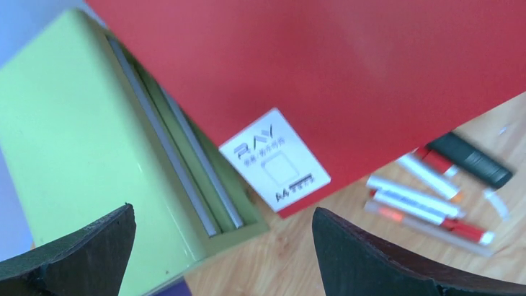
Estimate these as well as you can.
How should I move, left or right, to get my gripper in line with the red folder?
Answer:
Right, I think.
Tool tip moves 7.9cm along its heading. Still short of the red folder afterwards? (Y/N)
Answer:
Y.
